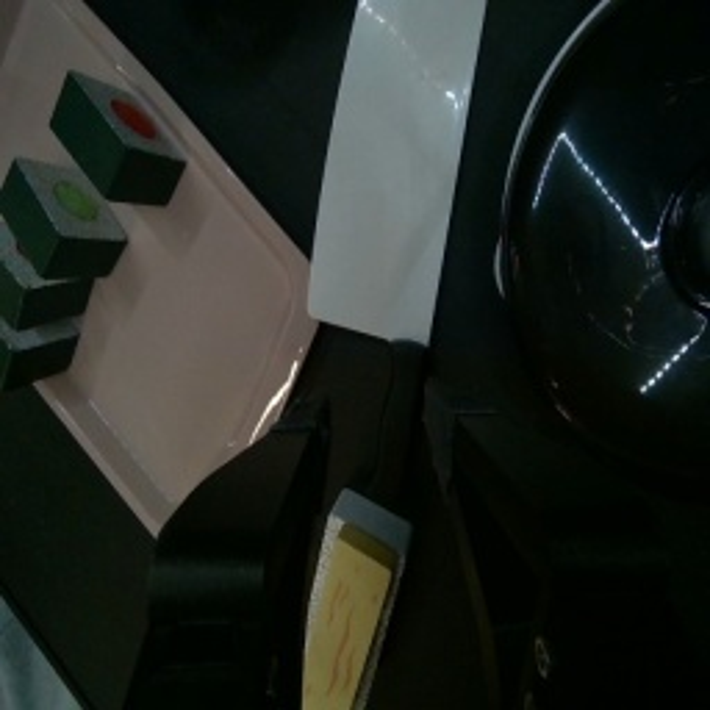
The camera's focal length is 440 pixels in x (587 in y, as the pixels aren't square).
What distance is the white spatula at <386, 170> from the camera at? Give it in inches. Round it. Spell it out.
seven inches
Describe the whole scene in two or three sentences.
In a dimly lit view of a dark tabletop, a pale pink tray holds several dark green blocks that look like toy sushi rolls. Beside it lie a flat white blade with a dark handle and a shiny black rounded object that looks like a pot lid. Black gripper fingers reach in from the bottom, with a yellow-topped block between them.
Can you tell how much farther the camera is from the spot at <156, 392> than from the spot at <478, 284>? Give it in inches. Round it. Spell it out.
two inches
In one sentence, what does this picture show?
A gripper's view of a dark table set with what look like toy sushi pieces, some on a tray, along with a white-bladed utensil and a glossy black lid-like object.
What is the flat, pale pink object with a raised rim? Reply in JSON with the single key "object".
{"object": "tray"}
